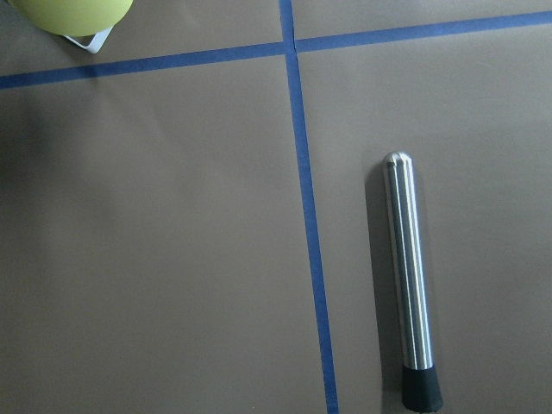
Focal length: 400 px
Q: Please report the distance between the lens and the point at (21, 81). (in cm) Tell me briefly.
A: From the lens, the point at (21, 81) is about 31.4cm away.
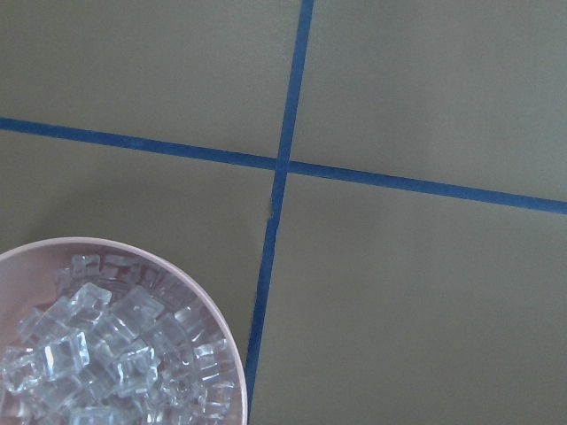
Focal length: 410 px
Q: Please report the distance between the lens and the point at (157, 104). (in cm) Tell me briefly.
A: From the lens, the point at (157, 104) is about 34.0cm away.
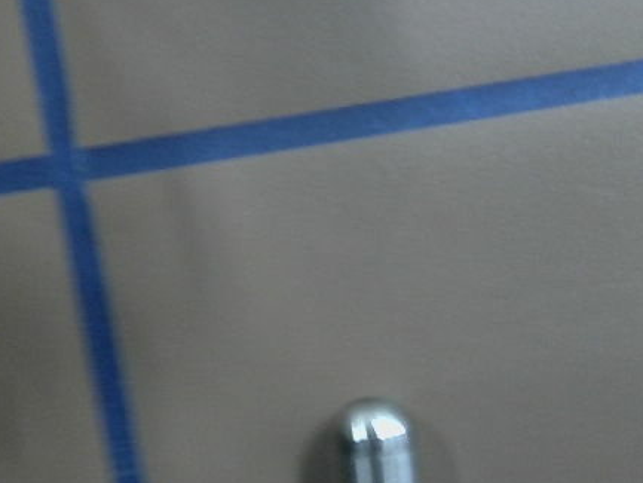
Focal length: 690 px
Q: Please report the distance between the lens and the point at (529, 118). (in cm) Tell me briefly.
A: From the lens, the point at (529, 118) is about 20.3cm away.
